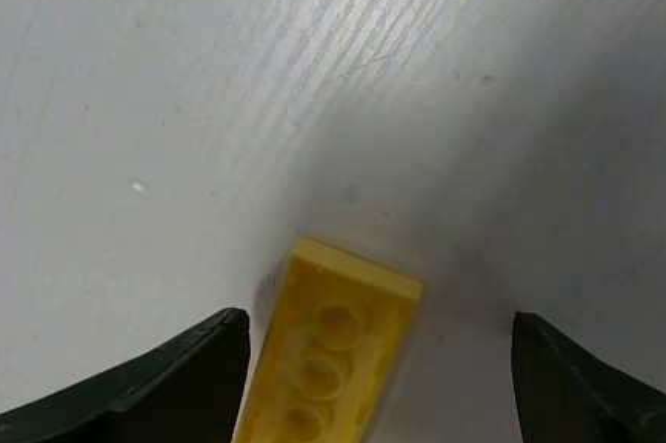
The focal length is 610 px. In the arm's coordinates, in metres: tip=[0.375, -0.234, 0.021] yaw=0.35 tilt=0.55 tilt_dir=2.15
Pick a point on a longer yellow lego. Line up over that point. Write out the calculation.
Longer yellow lego: pixel (343, 309)
Where the gripper would land: (377, 323)
Offset right in the image ~ -0.007 m
Offset up in the image ~ 0.006 m
Image right, in the arm's axes = (cos(yaw), sin(yaw)) = (cos(0.35), sin(0.35)) = (0.939, 0.343)
Image up, in the arm's axes = (-sin(yaw), cos(yaw)) = (-0.343, 0.939)
Move = offset right * image right + offset up * image up = -0.007 * (0.939, 0.343) + 0.006 * (-0.343, 0.939) = (-0.009, 0.003) m
New position = tip + move = (0.375, -0.234) + (-0.009, 0.003) = (0.366, -0.231) m
Length of the move = sqrt((-0.009)**2 + 0.003**2) = 0.009 m
Lined up already (within 0.02 m)? 0.009 < 0.02, so yes
